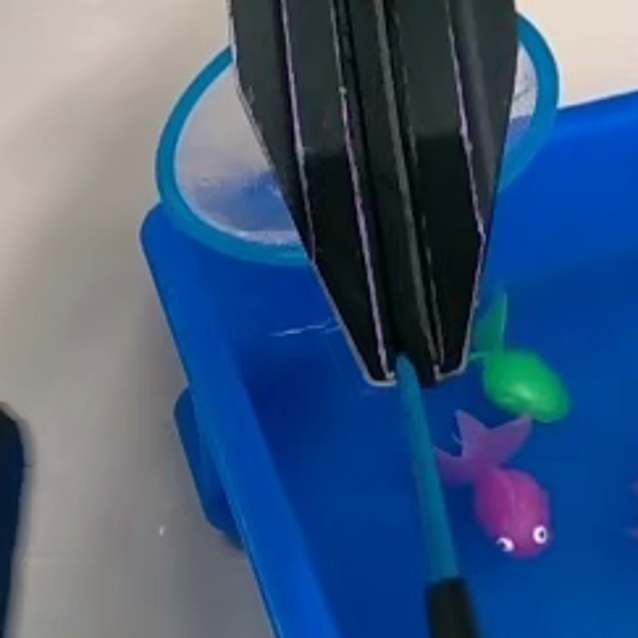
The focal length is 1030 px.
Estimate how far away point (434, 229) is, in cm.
11.7
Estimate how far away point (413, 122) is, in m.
0.118
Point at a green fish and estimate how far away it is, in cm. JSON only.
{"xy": [521, 382], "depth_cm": 26.3}
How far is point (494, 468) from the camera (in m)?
0.255
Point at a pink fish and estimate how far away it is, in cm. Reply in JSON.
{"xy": [513, 508], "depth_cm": 24.6}
